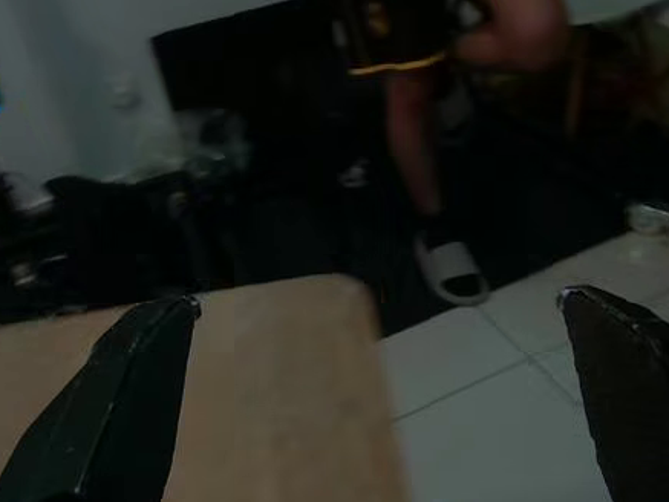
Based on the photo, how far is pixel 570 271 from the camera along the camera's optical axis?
1.194m

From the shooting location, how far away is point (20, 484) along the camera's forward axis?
0.069 m

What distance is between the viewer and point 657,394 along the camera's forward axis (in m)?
0.082

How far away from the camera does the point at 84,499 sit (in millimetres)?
67

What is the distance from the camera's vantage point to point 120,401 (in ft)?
0.252

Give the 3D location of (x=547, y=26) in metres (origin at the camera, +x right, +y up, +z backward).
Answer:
(0.320, 0.338, -0.922)

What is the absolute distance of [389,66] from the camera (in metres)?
1.058

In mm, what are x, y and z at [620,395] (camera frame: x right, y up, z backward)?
(42, -21, -91)

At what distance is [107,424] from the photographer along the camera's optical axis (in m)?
0.073

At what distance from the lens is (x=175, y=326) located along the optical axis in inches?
3.98

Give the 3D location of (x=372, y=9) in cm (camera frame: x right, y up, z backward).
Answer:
(6.3, 40.1, -102.0)

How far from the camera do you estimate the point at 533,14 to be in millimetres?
917
